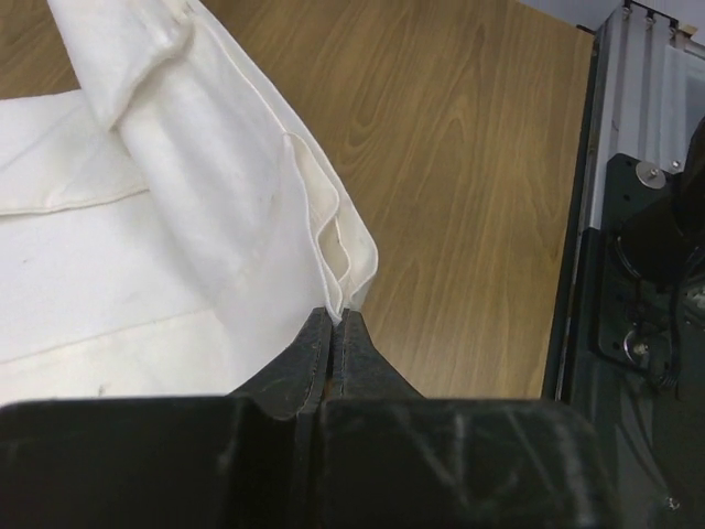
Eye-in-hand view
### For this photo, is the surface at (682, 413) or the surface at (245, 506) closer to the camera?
The surface at (245, 506)

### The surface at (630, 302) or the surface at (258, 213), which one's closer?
The surface at (258, 213)

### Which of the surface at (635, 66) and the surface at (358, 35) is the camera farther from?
The surface at (635, 66)

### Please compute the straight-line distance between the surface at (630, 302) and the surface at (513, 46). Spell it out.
Twenty-eight centimetres

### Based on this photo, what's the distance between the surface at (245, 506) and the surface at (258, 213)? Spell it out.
Sixteen centimetres

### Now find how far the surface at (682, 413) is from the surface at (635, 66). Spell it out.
Thirty-six centimetres

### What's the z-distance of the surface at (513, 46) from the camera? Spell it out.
Forty-four centimetres

